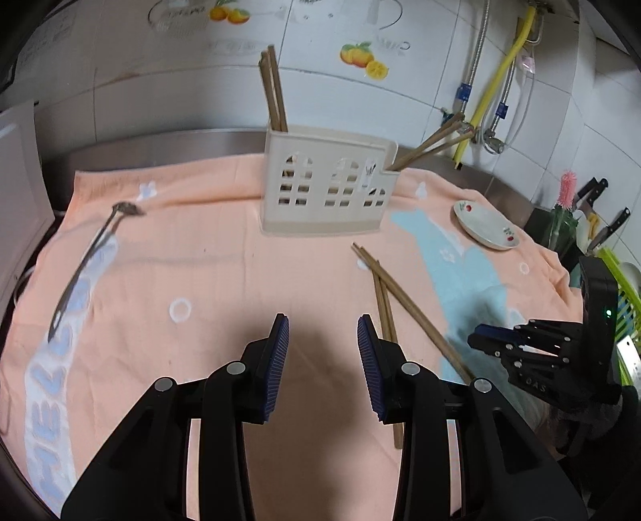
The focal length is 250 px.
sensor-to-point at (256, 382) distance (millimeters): 73
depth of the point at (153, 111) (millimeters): 277
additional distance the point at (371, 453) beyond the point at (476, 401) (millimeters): 94
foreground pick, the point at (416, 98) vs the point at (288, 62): point at (288, 62)
